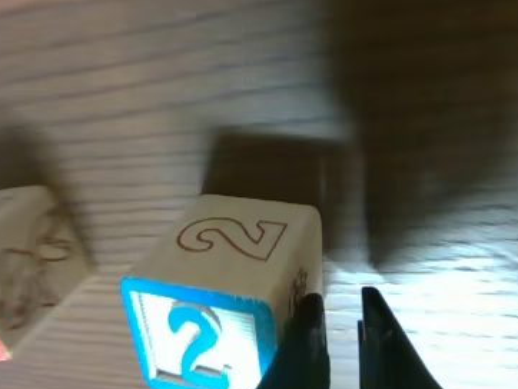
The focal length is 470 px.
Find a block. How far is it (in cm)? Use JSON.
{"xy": [213, 289], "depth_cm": 7.8}
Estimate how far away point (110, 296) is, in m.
0.130
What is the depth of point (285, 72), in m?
0.090
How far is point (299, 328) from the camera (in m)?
0.077
